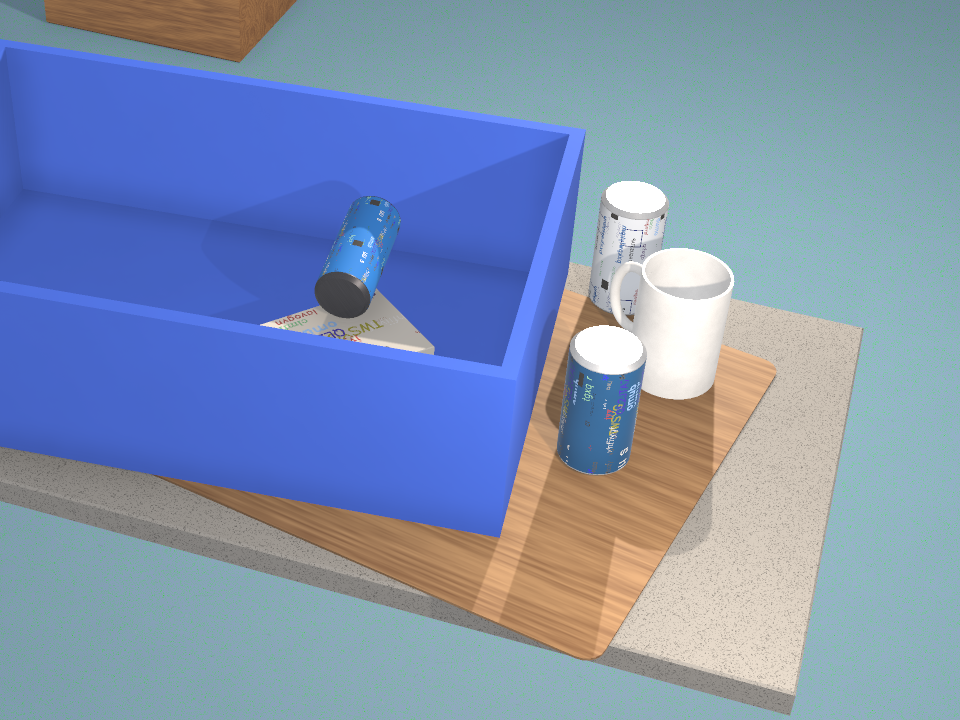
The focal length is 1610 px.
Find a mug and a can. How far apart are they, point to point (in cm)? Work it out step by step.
Mug: pixel (676, 321), depth ≈ 145.9 cm
Can: pixel (601, 399), depth ≈ 136.4 cm
Gap across the image ≈ 10.1 cm
Depth gap = 145.9 - 136.4 = 9.5 cm
Total distance = √(gap across the image² + depth gap²) = √(10.1² + 9.5²) = 13.9 cm
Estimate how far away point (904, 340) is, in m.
2.689
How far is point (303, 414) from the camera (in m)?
1.311
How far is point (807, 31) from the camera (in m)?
3.577
